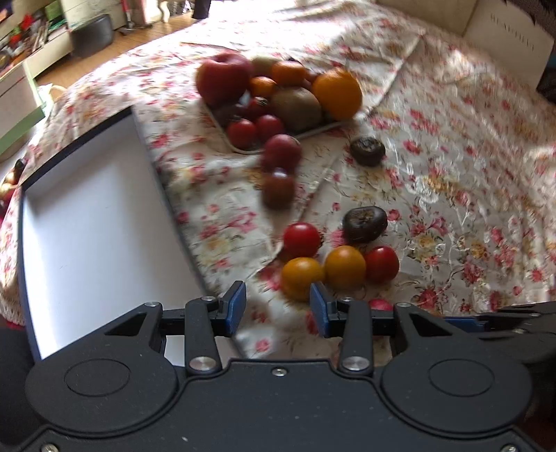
please estimate depth for point (258, 26)
=> About 50.1 centimetres
Is the distance from the camera to the tray at (247, 152) smaller than the distance from the camera to the dark wrinkled fruit at (365, 224)?
=> No
i need the depth for point (210, 53)
=> About 40.9 centimetres
Measure the straight-line distance from the dark wrinkled fruit at (365, 224) to the white box at (87, 226).
=> About 30.3 centimetres
What's the camera depth reading for the white box at (87, 226)?
=> About 24.3 centimetres
How far away from the viewer does point (287, 408) sit?
=> About 4.6 centimetres
Which is nearer to us in this shot, point (491, 164) or point (96, 71)?
=> Point (491, 164)
Check if point (87, 109) is closer to camera than point (65, 212).
=> No
